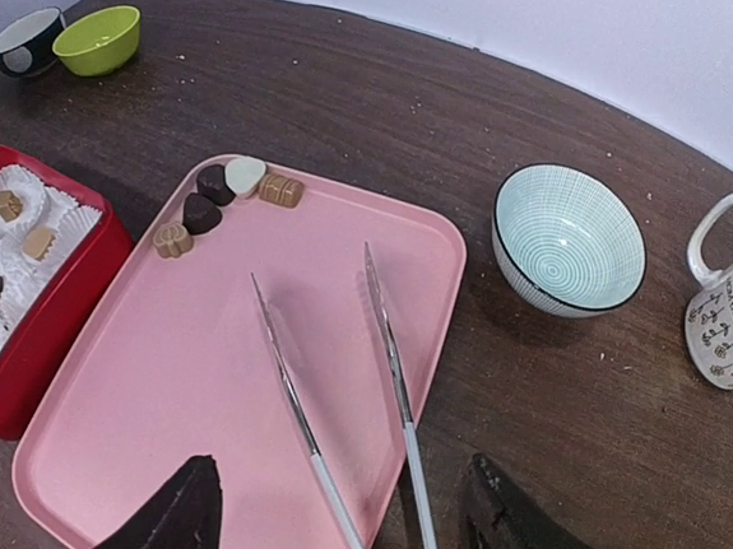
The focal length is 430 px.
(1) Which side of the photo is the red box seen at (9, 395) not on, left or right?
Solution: right
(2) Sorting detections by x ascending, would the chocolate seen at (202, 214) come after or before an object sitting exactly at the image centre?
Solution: before
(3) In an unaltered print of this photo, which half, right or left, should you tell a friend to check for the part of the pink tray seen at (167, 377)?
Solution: left
